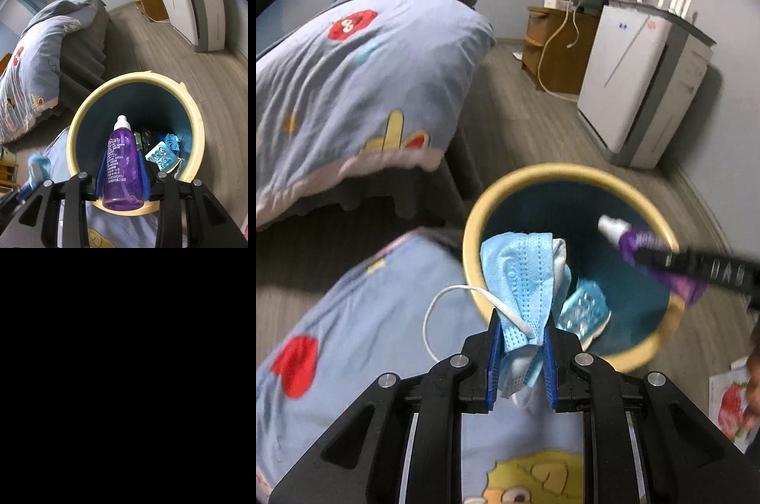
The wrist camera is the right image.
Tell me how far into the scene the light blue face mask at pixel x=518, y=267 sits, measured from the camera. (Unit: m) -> Close to 0.120 m.
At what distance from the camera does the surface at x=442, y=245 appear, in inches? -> Around 10.8 in.
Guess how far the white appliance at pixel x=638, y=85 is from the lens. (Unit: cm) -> That's 48.7 cm.
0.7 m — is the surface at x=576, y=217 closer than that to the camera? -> Yes.
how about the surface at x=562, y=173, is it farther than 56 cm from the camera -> No.
